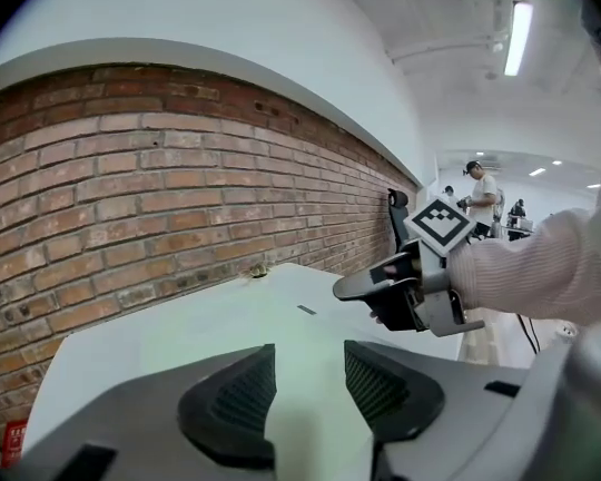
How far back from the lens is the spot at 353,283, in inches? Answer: 8.0 inches
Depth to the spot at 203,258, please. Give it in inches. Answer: 18.6 inches
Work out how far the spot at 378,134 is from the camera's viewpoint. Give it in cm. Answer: 97.8 centimeters
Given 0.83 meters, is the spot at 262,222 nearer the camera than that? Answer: Yes
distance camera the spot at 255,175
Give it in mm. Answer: 576 millimeters
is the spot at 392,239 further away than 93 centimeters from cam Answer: Yes
